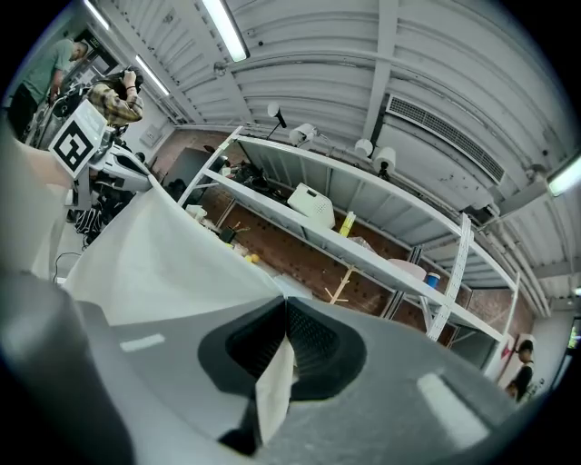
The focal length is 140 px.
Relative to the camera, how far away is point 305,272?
124.6 centimetres

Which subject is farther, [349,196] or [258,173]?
[349,196]

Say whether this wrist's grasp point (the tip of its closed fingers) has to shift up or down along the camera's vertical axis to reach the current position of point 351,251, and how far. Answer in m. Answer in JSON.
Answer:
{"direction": "down", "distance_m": 0.049}

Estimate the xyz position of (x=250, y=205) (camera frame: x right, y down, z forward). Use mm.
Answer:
(-407, -258, 1440)

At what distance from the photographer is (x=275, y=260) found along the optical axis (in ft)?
4.38

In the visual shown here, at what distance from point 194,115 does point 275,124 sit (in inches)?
100.47

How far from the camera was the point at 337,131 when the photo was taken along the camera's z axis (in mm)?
1504

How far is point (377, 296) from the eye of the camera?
3.443 feet

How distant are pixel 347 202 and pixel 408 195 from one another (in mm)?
516

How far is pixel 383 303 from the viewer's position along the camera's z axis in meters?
1.02

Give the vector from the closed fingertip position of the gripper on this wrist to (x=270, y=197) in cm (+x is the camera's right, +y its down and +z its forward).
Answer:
(-9.7, -25.1, 72.1)

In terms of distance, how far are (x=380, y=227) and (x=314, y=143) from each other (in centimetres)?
124.6

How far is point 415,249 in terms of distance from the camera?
0.99 metres

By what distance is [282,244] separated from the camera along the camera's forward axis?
4.472ft

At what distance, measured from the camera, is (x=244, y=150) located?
1.25 metres

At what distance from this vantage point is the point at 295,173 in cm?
115.6

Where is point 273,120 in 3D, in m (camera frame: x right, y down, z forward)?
(-0.228, -1.775, 1.876)

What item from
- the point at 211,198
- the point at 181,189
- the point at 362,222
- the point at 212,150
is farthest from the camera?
the point at 211,198

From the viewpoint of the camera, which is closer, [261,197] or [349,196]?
[261,197]

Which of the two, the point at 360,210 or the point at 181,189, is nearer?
the point at 360,210

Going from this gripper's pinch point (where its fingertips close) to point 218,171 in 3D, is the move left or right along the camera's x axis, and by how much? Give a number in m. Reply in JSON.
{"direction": "left", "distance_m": 0.684}

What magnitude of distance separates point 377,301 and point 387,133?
150.4 centimetres

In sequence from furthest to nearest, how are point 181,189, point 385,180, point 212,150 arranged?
point 212,150
point 181,189
point 385,180

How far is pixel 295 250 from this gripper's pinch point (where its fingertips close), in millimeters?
1228

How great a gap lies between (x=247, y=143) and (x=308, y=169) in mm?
576

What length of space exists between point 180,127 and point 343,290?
5.54 meters

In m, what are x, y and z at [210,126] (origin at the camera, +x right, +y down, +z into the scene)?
(-1.641, -2.179, 2.266)
